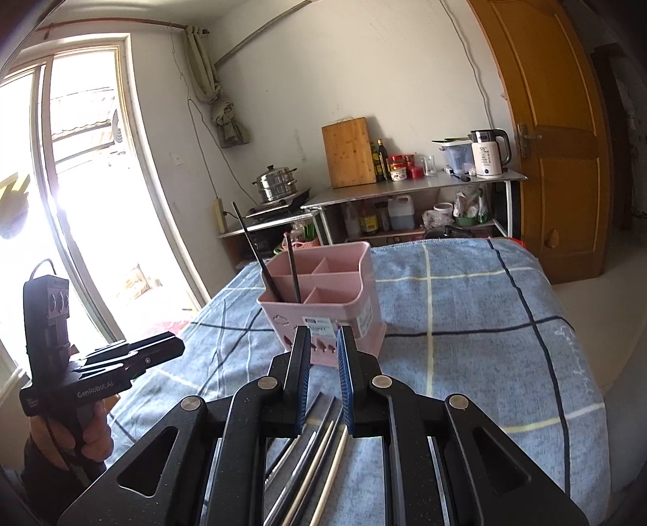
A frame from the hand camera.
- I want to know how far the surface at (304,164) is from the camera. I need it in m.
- Approximately 1.67 metres.
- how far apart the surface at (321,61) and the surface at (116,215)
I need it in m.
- 3.28 metres
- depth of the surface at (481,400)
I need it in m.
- Somewhere near 0.20 metres.
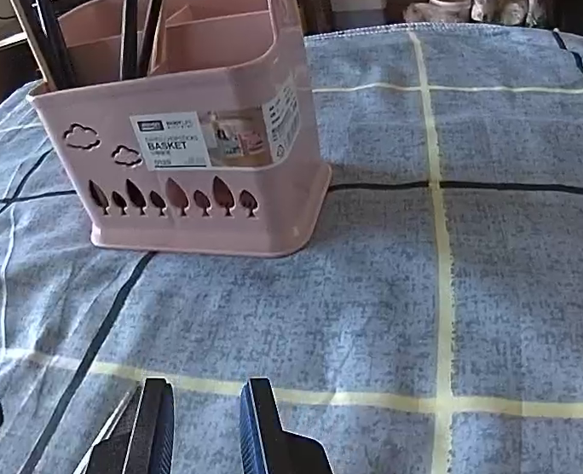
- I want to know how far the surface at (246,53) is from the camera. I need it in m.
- Approximately 0.26 metres.
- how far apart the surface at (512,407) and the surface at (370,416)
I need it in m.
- 0.06 metres
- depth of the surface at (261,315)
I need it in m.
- Somewhere near 0.25 metres.
